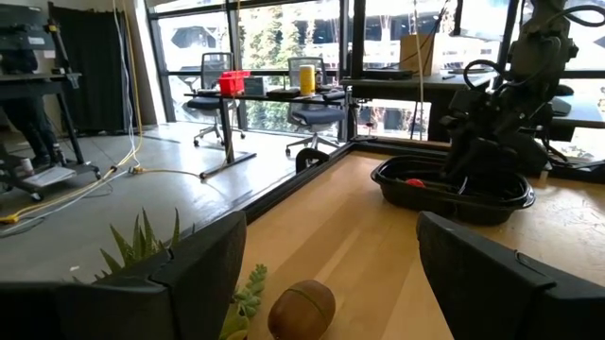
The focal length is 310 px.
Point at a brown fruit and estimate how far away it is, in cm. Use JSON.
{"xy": [301, 314], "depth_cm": 25.5}
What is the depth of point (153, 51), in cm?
393.0
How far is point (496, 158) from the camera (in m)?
0.456
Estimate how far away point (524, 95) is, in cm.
43.2
